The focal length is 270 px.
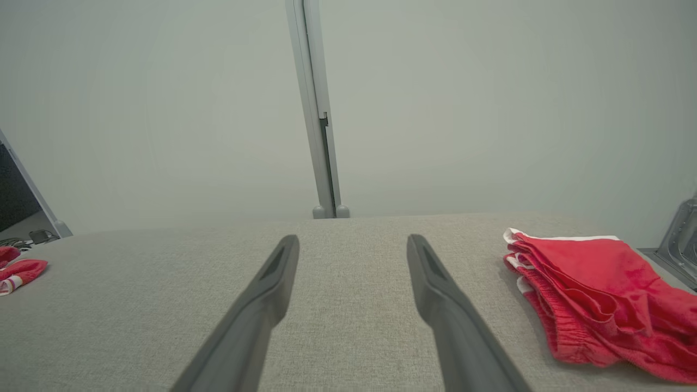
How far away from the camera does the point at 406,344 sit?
0.776ft

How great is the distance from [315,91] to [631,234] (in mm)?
983

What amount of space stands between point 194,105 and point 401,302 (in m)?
0.740

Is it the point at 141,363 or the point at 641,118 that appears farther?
the point at 641,118

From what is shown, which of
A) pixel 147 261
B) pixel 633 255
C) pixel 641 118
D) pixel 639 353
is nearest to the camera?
pixel 639 353

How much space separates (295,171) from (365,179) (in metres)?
0.203

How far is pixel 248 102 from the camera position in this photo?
0.691 meters

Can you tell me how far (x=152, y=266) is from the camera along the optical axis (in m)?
0.383

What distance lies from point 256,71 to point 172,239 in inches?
17.65

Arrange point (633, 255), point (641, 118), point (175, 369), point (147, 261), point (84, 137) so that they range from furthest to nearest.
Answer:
point (84, 137), point (641, 118), point (147, 261), point (633, 255), point (175, 369)

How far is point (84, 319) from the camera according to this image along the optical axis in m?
0.297

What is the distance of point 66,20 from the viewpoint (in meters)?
0.627

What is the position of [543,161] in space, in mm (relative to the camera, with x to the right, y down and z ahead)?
(505, -145, 681)

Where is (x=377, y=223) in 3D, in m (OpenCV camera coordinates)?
(0.050, 0.009, 0.453)

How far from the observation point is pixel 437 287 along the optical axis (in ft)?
0.265

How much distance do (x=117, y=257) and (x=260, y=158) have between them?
0.431 m

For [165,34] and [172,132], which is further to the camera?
[172,132]

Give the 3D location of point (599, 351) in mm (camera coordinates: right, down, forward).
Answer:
(184, 98, 188)

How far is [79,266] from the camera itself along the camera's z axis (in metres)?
0.410

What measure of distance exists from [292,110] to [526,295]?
640 millimetres

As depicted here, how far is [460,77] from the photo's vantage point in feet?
2.000

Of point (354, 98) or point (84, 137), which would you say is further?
point (84, 137)

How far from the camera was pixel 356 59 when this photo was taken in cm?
61.6
